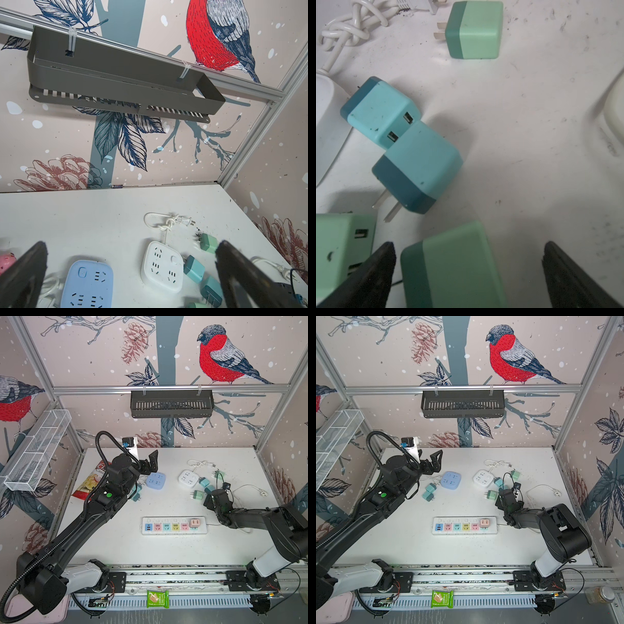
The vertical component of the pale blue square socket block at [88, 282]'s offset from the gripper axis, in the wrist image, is 302 millimetres down.
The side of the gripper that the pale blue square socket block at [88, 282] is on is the left.
